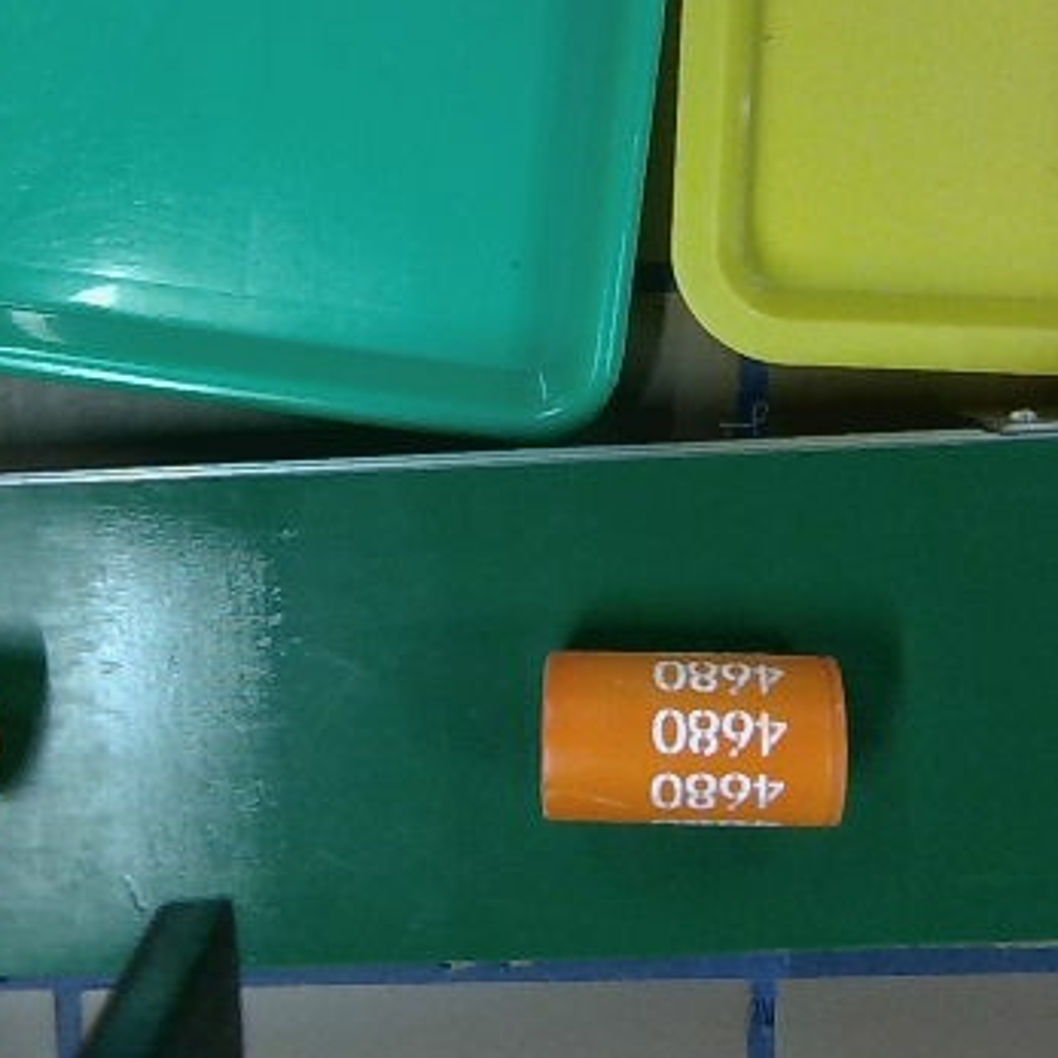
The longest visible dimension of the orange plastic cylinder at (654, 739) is 3 inches.
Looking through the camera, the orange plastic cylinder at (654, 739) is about 15 inches away.
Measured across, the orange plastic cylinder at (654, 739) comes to 2 inches.
